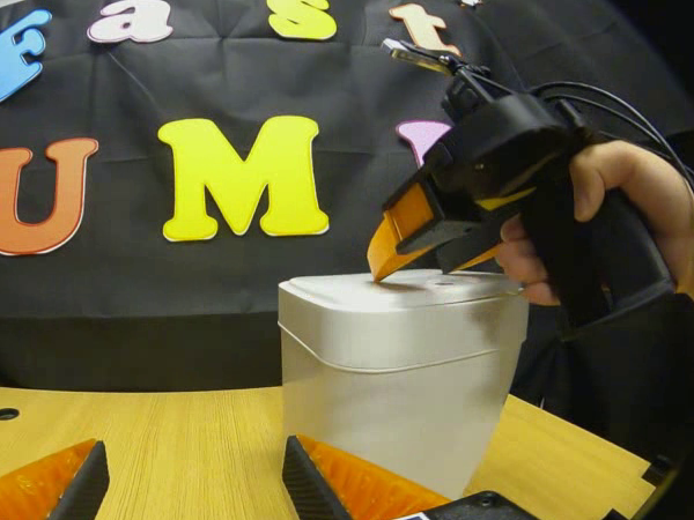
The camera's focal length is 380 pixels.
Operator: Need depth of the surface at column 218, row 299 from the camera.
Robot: I'd say 63.9 cm.
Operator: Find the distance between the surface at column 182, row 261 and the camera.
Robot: Close to 62.0 cm.
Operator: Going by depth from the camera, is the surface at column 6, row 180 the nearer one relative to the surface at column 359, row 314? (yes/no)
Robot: No
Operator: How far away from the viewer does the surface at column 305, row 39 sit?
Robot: About 79.2 cm from the camera.
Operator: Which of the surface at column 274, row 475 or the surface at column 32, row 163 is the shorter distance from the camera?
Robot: That would be the surface at column 274, row 475.
